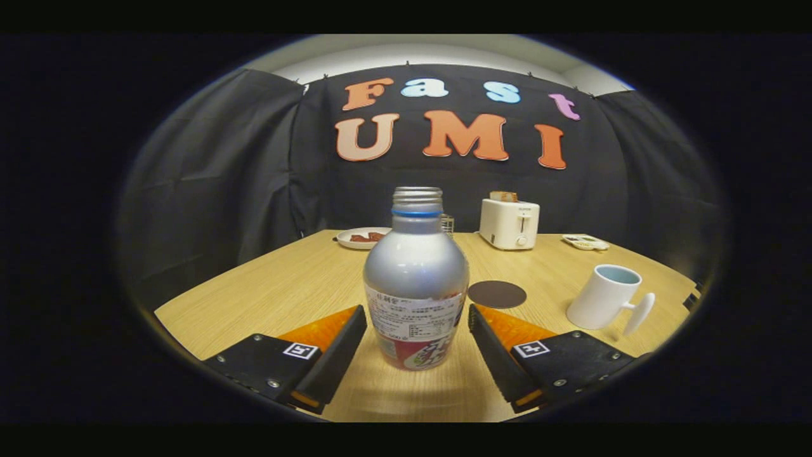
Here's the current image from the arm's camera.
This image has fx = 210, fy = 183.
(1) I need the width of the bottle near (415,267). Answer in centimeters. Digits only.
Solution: 6.8
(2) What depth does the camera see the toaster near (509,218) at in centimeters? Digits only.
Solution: 49.6
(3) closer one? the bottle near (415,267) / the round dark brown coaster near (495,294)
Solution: bottle
